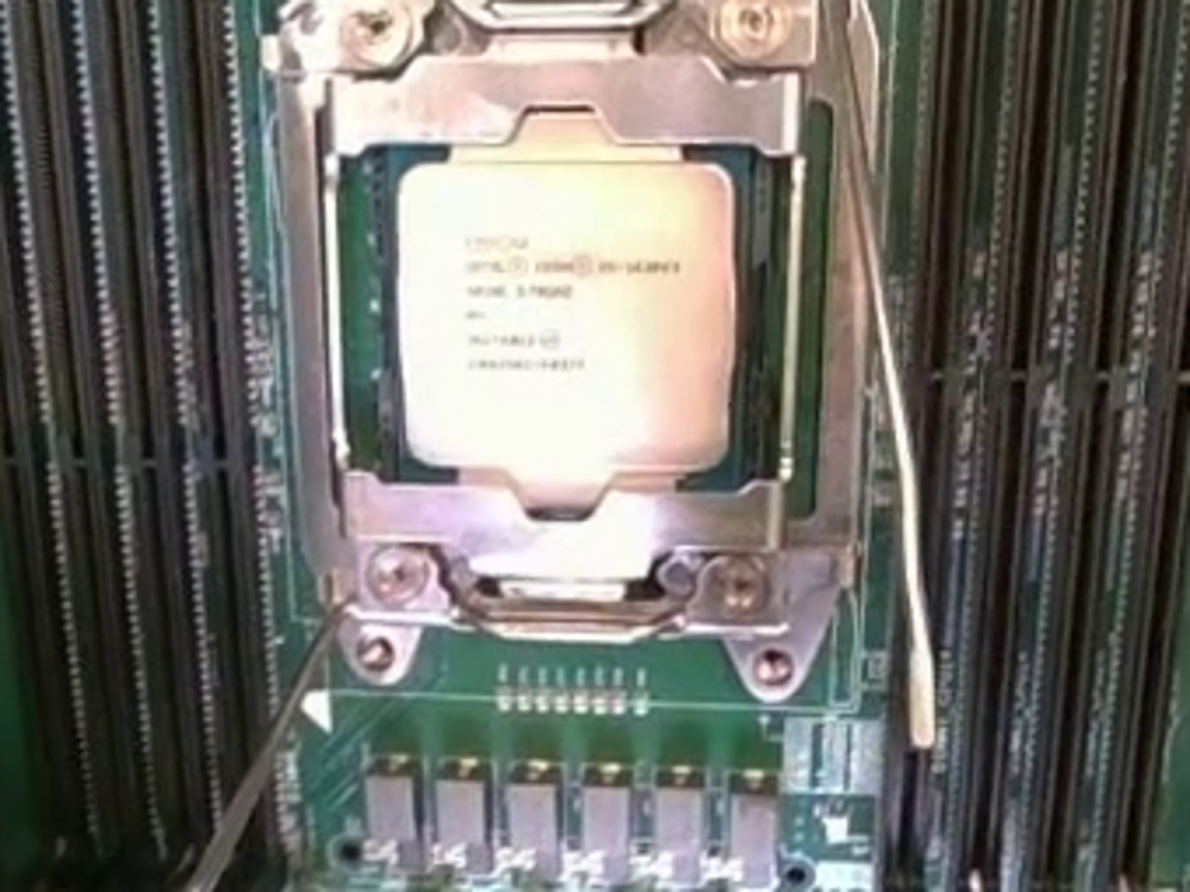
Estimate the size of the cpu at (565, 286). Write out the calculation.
Real size ≈ 4.3 cm
Endpoints: (565, 159), (565, 505)
Apparent size = 505 - 159 = 346 px
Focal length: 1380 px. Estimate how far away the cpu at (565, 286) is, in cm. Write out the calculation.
Distance from the camera = focal length × real size / apparent size = 1380 × 4.3 / 346 = 17.2 cm
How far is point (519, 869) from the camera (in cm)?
20.3
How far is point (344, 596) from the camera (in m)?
0.192
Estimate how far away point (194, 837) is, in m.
0.206
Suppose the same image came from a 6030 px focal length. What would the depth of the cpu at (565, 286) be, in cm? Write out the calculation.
Distance from the camera = focal length × real size / apparent size = 6030 × 4.3 / 346 = 74.9 cm
